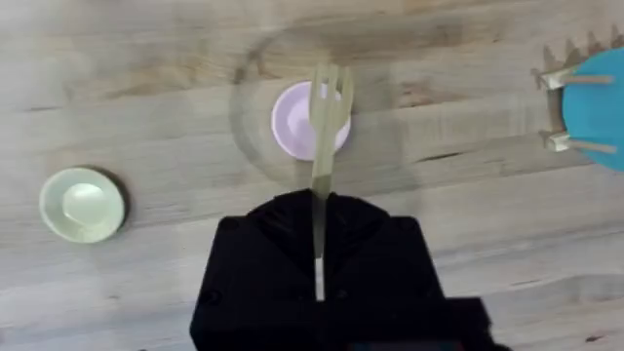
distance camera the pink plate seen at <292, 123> About 0.362m
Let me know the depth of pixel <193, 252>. About 0.388m
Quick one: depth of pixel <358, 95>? About 0.365m
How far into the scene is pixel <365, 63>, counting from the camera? About 0.360m
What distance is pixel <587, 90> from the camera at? About 0.340m
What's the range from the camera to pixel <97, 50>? About 0.336m
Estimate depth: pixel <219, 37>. About 0.343m
